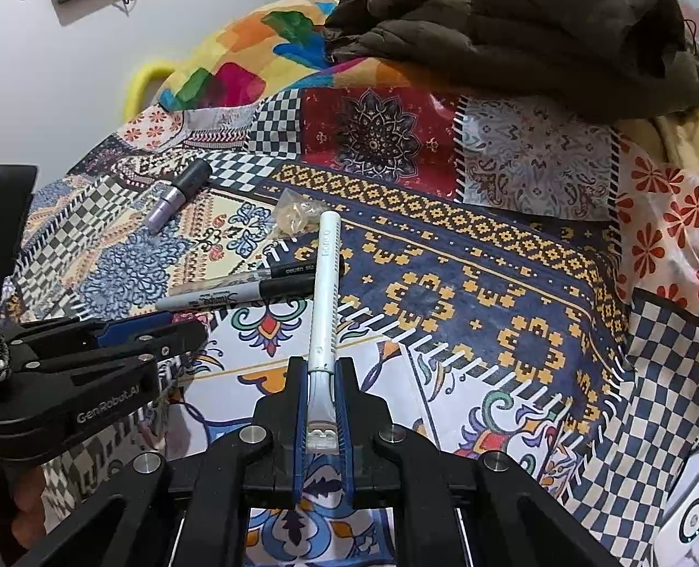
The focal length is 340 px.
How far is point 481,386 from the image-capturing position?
6.23 inches

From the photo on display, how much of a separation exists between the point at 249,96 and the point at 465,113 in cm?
39.2

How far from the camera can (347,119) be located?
35.8 centimetres

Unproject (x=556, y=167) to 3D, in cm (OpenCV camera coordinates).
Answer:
(18.7, -10.1, 24.7)

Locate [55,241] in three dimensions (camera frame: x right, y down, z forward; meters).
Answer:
(-0.394, -0.059, 0.325)

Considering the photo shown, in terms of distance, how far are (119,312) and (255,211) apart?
0.14 meters

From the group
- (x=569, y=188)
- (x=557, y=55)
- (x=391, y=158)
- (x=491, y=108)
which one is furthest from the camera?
(x=391, y=158)

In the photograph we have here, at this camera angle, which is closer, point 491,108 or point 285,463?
point 285,463

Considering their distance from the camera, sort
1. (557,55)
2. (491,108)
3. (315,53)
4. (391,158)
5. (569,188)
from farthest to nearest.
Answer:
(315,53) > (391,158) > (491,108) > (569,188) > (557,55)

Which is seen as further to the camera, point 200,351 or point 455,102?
point 455,102

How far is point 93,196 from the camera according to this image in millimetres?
360

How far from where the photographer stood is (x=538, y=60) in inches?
7.99

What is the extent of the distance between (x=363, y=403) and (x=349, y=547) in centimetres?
8.7

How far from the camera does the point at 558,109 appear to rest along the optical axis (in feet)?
0.77

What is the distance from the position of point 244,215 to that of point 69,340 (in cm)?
17.3

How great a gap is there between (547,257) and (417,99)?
21.3 cm

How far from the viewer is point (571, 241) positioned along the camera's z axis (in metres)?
0.24

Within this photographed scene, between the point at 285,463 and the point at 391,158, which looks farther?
the point at 391,158

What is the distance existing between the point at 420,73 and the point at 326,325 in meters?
0.31

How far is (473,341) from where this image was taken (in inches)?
6.89

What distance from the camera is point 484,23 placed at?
215mm

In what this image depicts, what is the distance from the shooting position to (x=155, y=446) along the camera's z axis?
155 millimetres

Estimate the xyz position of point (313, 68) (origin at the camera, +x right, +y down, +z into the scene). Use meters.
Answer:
(-0.053, -0.367, 0.488)
